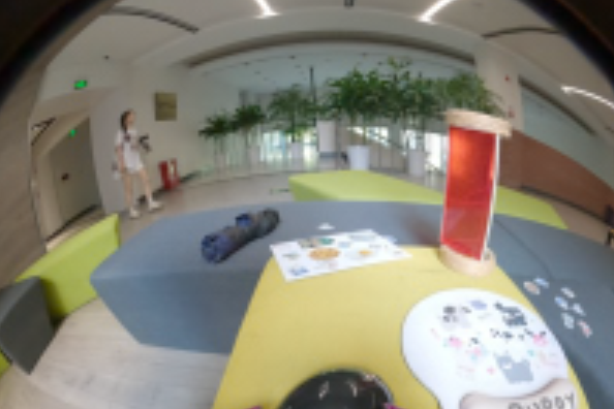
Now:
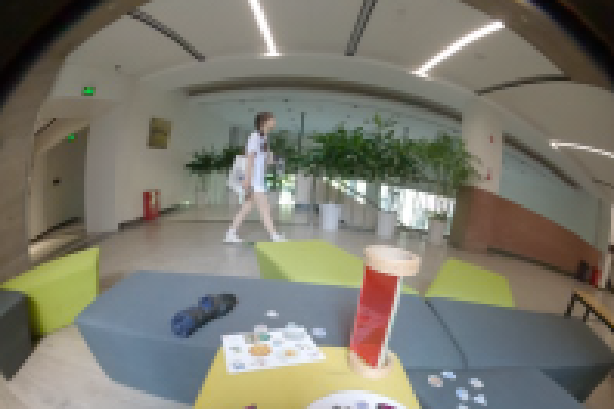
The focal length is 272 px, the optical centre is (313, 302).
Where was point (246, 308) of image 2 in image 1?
[293, 226]
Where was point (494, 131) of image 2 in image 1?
[509, 71]
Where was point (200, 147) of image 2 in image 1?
[211, 112]
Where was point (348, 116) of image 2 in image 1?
[359, 63]
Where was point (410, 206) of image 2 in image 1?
[436, 148]
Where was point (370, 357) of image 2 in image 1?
[470, 247]
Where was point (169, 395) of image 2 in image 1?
[206, 347]
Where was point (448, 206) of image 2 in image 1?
hidden
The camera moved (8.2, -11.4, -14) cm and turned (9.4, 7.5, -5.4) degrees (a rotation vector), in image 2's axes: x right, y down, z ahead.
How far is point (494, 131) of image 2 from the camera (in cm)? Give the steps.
Same point in image 1: (509, 71)
Lens distortion: too large to triangulate
Estimated depth ≈ 327.5 cm
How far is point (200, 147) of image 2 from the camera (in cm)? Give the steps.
Same point in image 1: (211, 112)
Lens distortion: too large to triangulate
Estimated depth ≈ 565.8 cm
